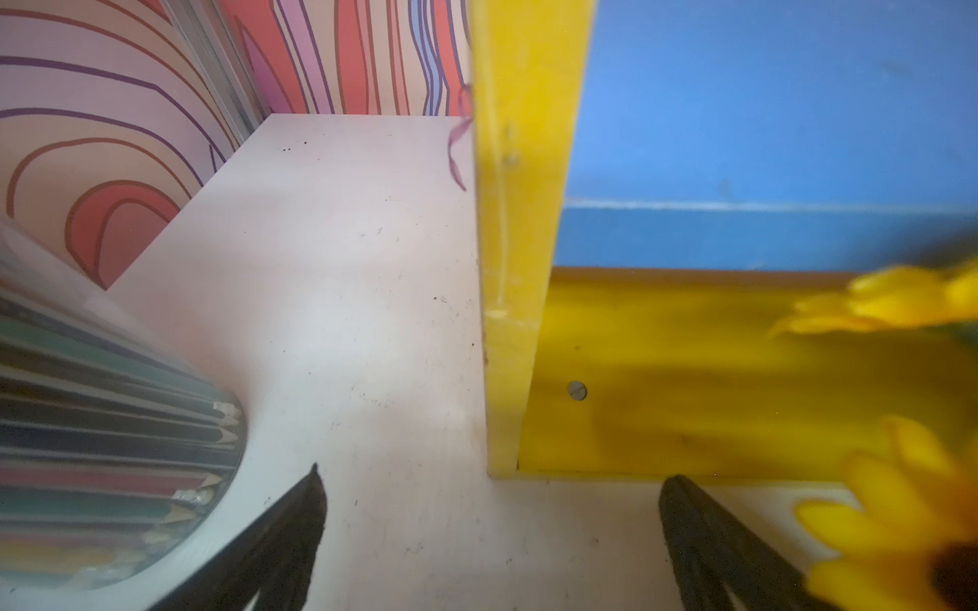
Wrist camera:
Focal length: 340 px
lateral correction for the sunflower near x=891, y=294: Right.
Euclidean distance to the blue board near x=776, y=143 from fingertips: 10 cm.
